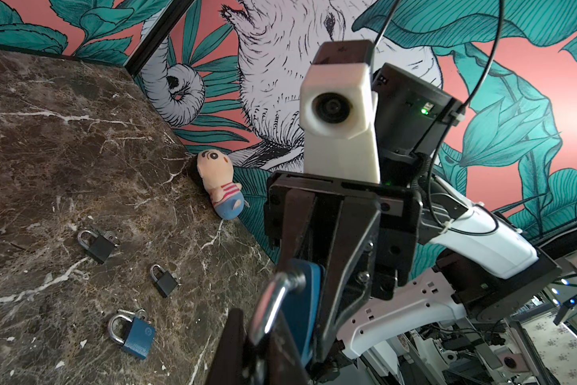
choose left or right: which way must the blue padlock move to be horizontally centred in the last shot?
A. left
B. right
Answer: B
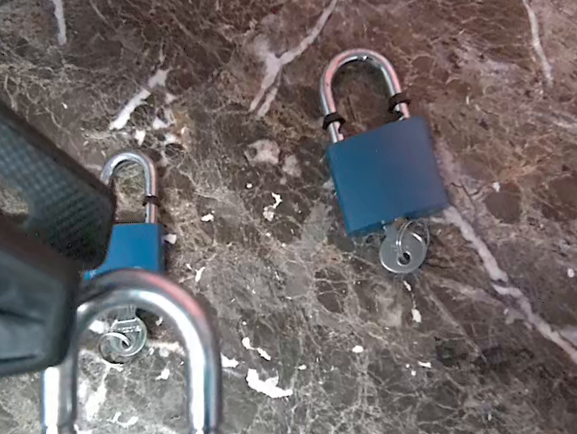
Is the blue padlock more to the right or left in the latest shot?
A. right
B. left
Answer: A
